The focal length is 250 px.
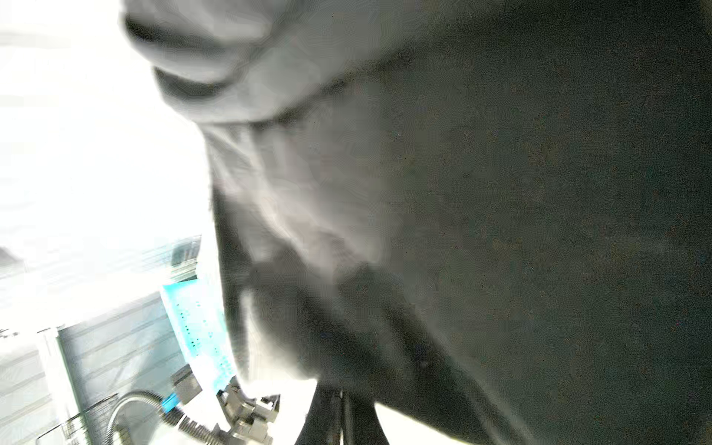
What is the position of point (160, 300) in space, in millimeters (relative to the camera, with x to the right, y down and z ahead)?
(-604, 260, 825)

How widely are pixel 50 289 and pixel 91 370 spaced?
0.987 feet

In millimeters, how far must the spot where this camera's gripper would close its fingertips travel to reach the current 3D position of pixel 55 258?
605

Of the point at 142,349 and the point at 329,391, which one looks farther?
the point at 142,349

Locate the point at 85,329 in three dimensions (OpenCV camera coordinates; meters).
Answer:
(-0.735, 0.302, 0.713)

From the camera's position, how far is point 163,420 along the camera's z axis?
31.7 cm

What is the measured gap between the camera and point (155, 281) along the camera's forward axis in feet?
2.73

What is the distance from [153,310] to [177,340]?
0.12m

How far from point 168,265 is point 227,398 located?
25.11 inches

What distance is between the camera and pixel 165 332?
0.81 metres

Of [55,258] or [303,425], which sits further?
[55,258]

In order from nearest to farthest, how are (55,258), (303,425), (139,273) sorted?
(303,425)
(55,258)
(139,273)

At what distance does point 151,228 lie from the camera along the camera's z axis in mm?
526

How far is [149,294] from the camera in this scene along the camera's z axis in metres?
0.82

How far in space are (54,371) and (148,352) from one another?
0.19 metres

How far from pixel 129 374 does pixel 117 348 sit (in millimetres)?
79

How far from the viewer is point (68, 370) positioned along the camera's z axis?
66.6cm

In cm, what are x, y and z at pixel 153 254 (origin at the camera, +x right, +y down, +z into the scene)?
(-50.8, 9.4, 67.0)

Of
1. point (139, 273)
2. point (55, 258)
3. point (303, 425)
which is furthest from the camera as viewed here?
point (139, 273)

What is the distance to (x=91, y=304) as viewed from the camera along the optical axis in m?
0.72

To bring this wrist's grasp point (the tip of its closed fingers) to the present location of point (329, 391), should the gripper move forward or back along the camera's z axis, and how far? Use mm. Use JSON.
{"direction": "back", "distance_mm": 25}

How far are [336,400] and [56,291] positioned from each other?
82.8cm

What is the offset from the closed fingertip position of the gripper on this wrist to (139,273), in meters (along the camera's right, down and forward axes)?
(-0.607, 0.106, 0.650)

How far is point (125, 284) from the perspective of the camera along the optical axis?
0.77 meters

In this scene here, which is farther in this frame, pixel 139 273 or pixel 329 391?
pixel 139 273

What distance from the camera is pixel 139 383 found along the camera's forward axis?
0.73m
